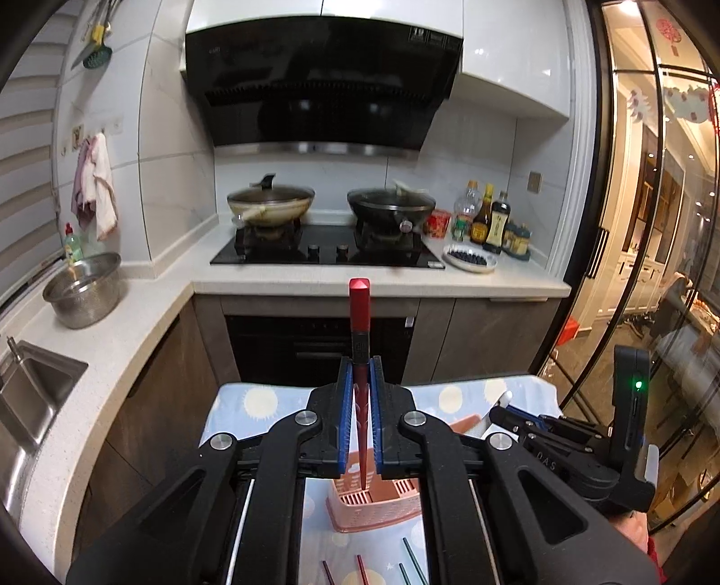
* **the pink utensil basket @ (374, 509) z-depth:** 0.215 m.
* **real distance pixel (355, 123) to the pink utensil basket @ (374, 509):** 1.148 m.
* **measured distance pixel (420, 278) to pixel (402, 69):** 0.674 m.
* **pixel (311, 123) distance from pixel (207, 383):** 1.037 m.
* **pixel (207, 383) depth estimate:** 0.808 m.
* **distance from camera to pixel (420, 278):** 0.804 m.
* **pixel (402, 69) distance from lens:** 0.653 m.
